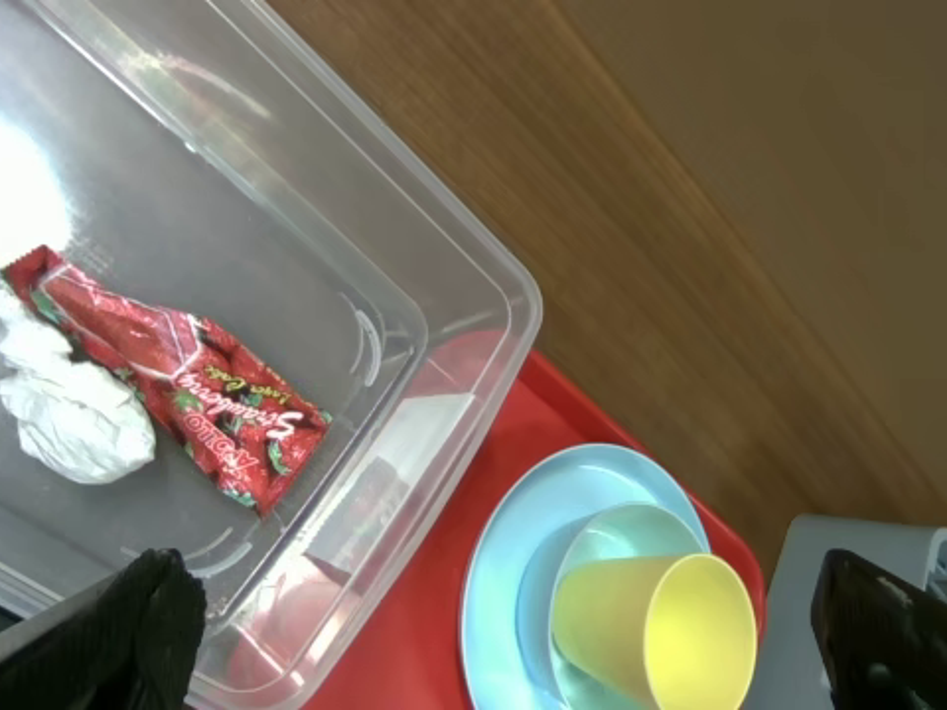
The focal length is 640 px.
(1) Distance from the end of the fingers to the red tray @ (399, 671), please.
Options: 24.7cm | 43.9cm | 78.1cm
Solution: 24.7cm
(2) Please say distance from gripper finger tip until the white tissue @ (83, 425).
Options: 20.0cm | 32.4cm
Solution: 20.0cm
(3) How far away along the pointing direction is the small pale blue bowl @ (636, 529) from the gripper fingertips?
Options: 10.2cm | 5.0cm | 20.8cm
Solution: 20.8cm
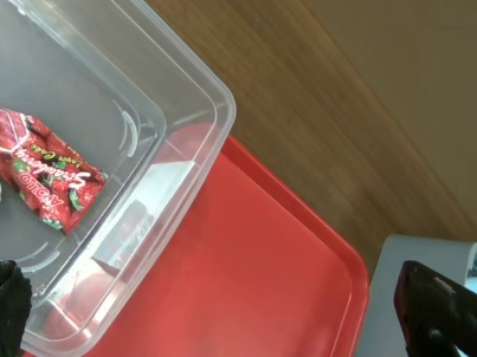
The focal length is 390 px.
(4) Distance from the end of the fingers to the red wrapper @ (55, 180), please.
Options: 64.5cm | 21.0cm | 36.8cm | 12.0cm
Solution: 21.0cm
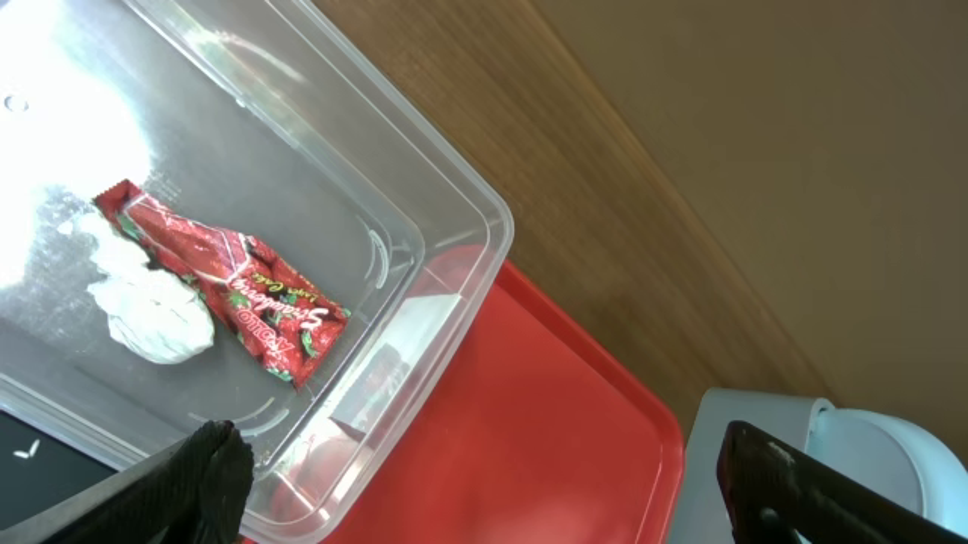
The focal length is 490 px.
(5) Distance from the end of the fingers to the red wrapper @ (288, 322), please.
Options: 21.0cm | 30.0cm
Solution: 21.0cm
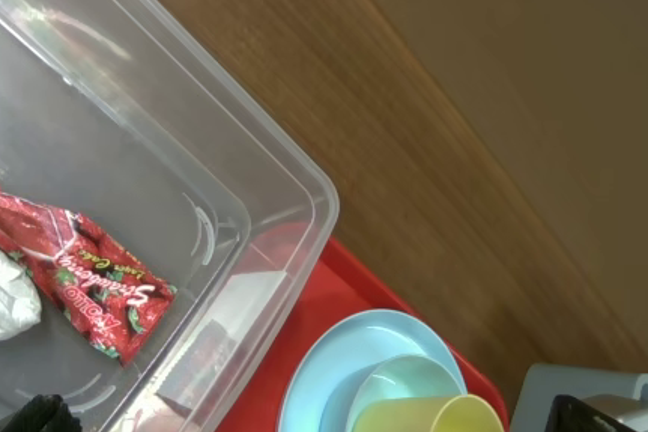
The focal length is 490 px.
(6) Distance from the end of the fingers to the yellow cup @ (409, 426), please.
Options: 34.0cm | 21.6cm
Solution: 21.6cm
